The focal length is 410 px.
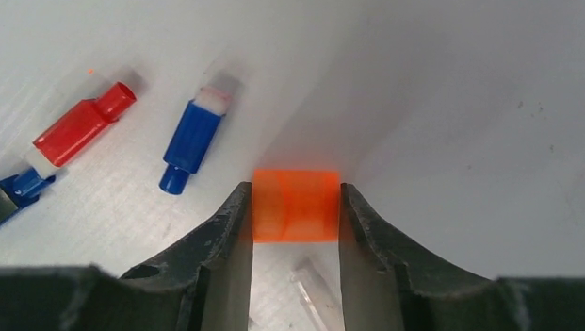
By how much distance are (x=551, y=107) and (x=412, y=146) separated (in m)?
0.06

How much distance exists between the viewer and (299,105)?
0.15m

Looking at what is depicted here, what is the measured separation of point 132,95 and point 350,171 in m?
0.08

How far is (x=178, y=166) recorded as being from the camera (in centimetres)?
14.1

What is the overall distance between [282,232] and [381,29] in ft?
0.26

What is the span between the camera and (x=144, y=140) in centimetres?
15.0

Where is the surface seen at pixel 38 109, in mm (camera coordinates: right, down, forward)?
(-91, -20, 146)

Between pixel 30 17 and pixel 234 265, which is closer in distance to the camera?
pixel 234 265

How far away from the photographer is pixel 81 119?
138mm

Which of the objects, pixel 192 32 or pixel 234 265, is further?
pixel 192 32

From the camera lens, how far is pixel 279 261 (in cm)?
16.2

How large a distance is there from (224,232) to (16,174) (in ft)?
0.33

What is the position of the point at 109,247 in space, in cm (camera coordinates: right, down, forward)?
(-7.0, 3.1, 15.9)

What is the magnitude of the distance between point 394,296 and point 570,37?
0.14 m

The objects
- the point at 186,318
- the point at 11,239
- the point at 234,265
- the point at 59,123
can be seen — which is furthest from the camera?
the point at 11,239

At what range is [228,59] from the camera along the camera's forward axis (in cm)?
14.4

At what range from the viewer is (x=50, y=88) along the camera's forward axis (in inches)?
5.70

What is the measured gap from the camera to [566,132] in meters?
0.15

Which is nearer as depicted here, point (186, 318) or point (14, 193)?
point (186, 318)

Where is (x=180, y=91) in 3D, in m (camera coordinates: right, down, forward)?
(-0.040, -0.027, 0.146)

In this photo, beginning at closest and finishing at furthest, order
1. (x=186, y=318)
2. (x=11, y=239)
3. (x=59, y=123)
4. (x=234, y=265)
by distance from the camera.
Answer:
(x=186, y=318), (x=234, y=265), (x=59, y=123), (x=11, y=239)

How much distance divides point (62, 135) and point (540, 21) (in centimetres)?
17.4

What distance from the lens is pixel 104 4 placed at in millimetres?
139
